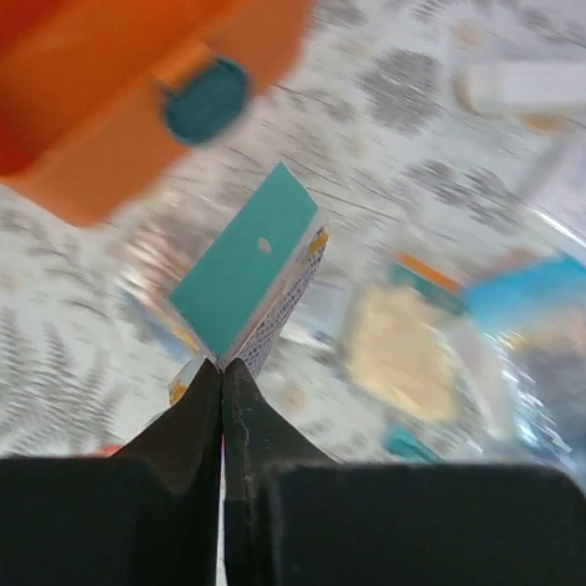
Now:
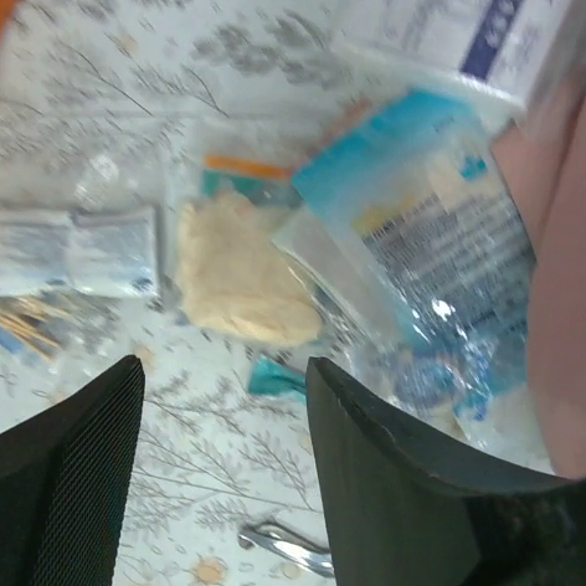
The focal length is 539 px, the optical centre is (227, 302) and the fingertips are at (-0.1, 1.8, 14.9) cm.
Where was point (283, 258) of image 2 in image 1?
[440, 351]
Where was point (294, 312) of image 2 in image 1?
[438, 395]
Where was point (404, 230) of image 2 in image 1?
[540, 357]
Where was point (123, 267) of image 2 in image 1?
[312, 319]
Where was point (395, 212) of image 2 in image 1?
[536, 342]
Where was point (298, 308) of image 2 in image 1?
[441, 393]
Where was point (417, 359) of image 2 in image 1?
[535, 457]
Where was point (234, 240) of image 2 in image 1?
[405, 325]
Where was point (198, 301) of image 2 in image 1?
[366, 364]
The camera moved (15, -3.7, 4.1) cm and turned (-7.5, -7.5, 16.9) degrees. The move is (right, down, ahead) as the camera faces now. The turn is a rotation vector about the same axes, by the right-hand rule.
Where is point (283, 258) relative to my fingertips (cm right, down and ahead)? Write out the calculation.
Same point in image 1: (440, 351)
Lens distortion: small
Without the rotation = (440, 351) rotated by (7.5, 7.5, -16.9) degrees = (522, 203)
Disparity in x = 522 - 283 = 239 px
Pixels from centre = 522 - 227 = 295 px
Depth = (focal length · move right - pixels from centre · move ahead) / disparity = (539 · 15 - 295 · 4.1) / 239 = (8085 - 1209.5) / 239 = 6875.5 / 239 = 28.8 cm
Right of the camera = (x - centre x) · depth / focal length = (283 - 227) · 28.8 / 539 = 3.0 cm
Down from the camera = (y - centre y) · depth / focal length = (258 - 302) · 28.8 / 539 = -2.4 cm
Offset = (right, down, depth) - fingertips = (3.0, -2.4, 28.8) - (-0.1, 1.8, 14.9) = (3.1, -4.2, 13.9) cm
Between the fingers? no
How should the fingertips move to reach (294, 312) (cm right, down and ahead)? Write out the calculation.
Same point in image 1: (438, 395)
Lens distortion: small
Without the rotation = (438, 395) rotated by (7.5, 7.5, -16.9) degrees = (531, 249)
Disparity in x = 531 - 294 = 237 px
Pixels from centre = 531 - 227 = 304 px
Depth = (focal length · move right - pixels from centre · move ahead) / disparity = (539 · 15 - 304 · 4.1) / 237 = (8085 - 1246.4) / 237 = 6838.6 / 237 = 28.9 cm
Right of the camera = (x - centre x) · depth / focal length = (294 - 227) · 28.9 / 539 = 3.6 cm
Down from the camera = (y - centre y) · depth / focal length = (312 - 302) · 28.9 / 539 = 0.5 cm
Offset = (right, down, depth) - fingertips = (3.6, 0.5, 28.9) - (-0.1, 1.8, 14.9) = (3.7, -1.3, 14.0) cm
Between the fingers? no
